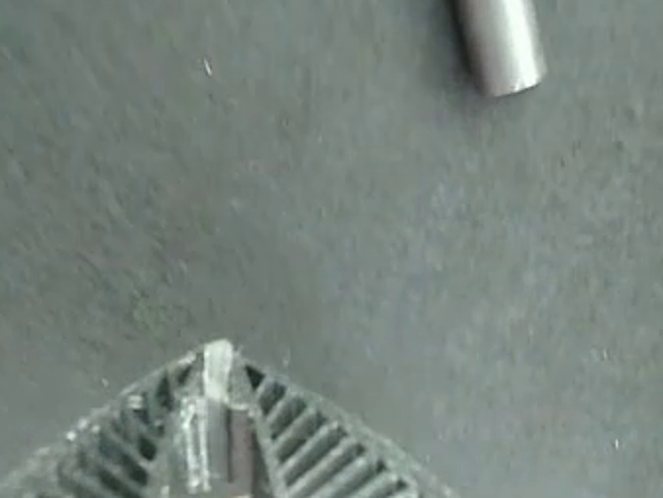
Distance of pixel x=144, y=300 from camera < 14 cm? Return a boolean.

false

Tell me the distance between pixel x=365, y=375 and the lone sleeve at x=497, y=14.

10.4 cm

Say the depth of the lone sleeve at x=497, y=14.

22.4 cm

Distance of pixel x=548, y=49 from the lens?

23.2 cm

